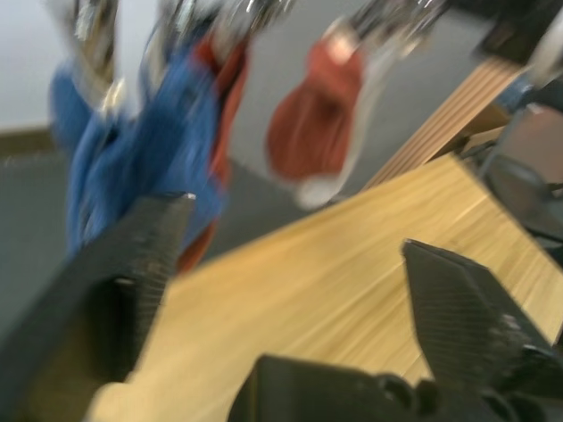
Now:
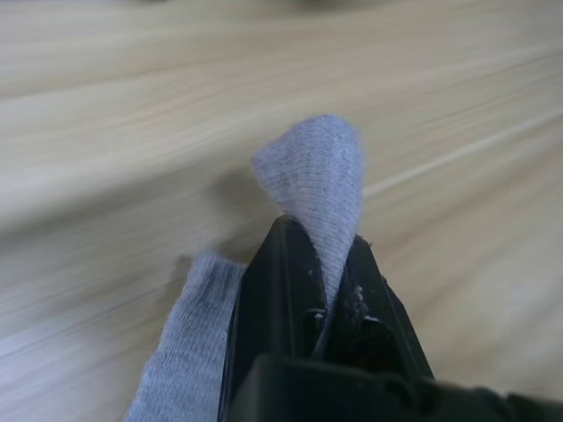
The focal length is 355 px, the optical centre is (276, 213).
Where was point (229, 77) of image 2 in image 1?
[179, 367]
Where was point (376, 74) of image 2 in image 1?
[266, 339]
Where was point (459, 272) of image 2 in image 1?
out of view
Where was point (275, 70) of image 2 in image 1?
[205, 355]
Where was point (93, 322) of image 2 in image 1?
out of view
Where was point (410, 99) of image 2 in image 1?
[288, 351]
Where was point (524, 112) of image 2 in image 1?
[364, 338]
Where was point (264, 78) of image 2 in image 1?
[199, 362]
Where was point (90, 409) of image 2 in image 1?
out of view
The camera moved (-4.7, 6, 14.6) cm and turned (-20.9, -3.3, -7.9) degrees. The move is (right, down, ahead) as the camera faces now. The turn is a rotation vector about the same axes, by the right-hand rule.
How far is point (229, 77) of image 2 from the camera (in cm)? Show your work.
In image 1: (179, 367)
Lens distortion: small
Without the rotation = (179, 367) rotated by (20.9, 3.3, 7.9) degrees = (197, 216)
Shift in y = 216 - 77 = 139 px
Pixels from centre = 216 - 213 = 3 px
Depth = (focal length * move down - pixels from centre * move ahead) / shift = (355 * 6 - 3 * 14.6) / 139 = (2130 - 43.8) / 139 = 2086.2 / 139 = 15.0 cm
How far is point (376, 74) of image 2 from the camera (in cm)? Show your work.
In image 1: (266, 339)
Lens distortion: small
Without the rotation = (266, 339) rotated by (20.9, 3.3, 7.9) degrees = (279, 204)
Shift in y = 204 - 74 = 130 px
Pixels from centre = 204 - 213 = -9 px
Depth = (focal length * move down - pixels from centre * move ahead) / shift = (355 * 6 - (-9) * 14.6) / 130 = (2130 - (-131.4)) / 130 = 2261.4 / 130 = 17.4 cm
